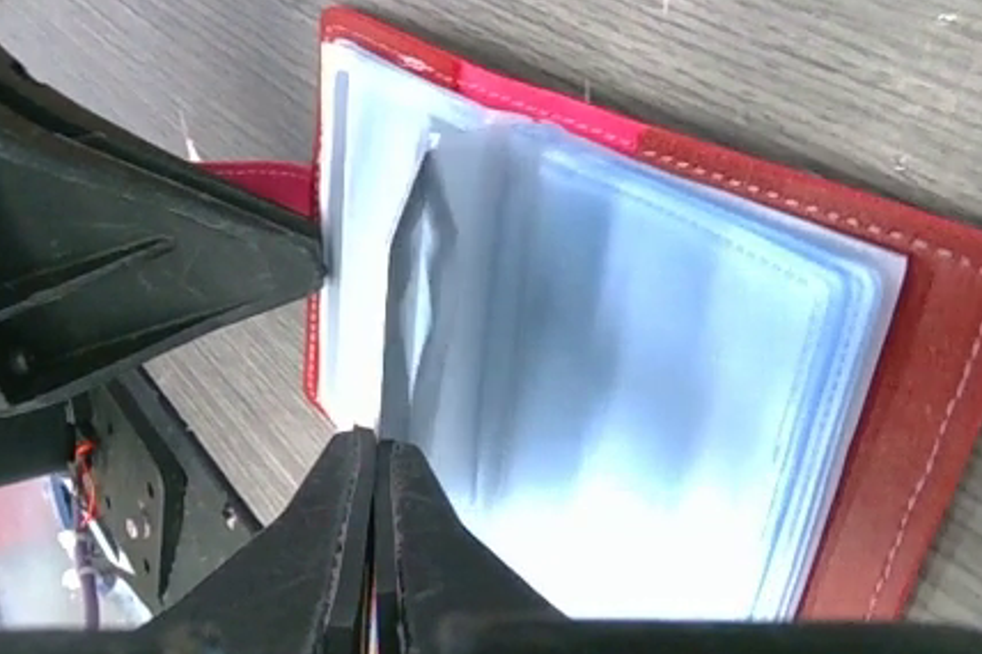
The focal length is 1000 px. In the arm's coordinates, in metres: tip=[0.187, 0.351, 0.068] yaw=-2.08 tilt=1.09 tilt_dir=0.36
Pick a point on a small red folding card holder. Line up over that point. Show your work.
Small red folding card holder: pixel (969, 269)
Where the gripper would land: (603, 402)
Error right in the picture ≈ 0.057 m
Error up in the picture ≈ 0.034 m
Picture right, in the arm's axes = (cos(yaw), sin(yaw)) = (cos(-2.08), sin(-2.08)) = (-0.487, -0.873)
Picture up, in the arm's axes = (-sin(yaw), cos(yaw)) = (0.873, -0.487)
Move = error right * picture right + error up * picture up = 0.057 * (-0.487, -0.873) + 0.034 * (0.873, -0.487) = (0.002, -0.066) m
New position = tip + move = (0.187, 0.351) + (0.002, -0.066) = (0.189, 0.285) m
Length of the move = sqrt(0.002^2 + (-0.066)^2) = 0.066 m
Already lined up (within 0.02 m)? 0.066 >= 0.02, so no
